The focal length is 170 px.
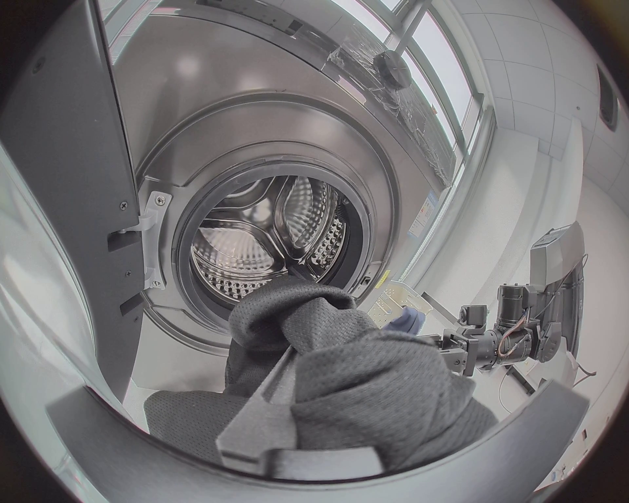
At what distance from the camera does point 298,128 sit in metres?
0.166

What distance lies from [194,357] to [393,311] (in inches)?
26.74

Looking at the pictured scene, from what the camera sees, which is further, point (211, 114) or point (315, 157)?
point (315, 157)

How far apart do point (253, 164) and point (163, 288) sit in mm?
202

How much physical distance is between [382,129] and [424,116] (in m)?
0.110

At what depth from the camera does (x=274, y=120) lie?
15.0cm

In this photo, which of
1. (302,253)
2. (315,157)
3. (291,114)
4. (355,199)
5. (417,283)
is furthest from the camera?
(417,283)

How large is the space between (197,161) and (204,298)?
0.211 m

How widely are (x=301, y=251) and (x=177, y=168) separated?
51.6 centimetres

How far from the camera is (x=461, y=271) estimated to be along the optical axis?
1679 millimetres

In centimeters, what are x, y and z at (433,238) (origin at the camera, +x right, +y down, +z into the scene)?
(134.5, -14.8, 166.0)

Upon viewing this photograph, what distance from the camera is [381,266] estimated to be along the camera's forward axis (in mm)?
371

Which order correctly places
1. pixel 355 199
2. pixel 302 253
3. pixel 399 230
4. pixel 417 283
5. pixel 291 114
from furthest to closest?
pixel 417 283, pixel 302 253, pixel 399 230, pixel 355 199, pixel 291 114

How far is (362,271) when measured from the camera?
0.342 m

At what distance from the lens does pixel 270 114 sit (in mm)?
145

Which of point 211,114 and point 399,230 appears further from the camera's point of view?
point 399,230

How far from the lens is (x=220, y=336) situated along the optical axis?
10.45 inches

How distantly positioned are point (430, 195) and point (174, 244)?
46.0 centimetres

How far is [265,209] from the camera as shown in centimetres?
47.4

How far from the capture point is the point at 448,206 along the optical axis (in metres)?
1.542

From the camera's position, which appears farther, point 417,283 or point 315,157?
point 417,283

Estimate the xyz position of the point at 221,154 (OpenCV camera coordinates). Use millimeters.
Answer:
(-95, -100, 148)

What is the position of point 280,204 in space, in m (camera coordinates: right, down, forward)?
(-0.097, -0.138, 0.487)
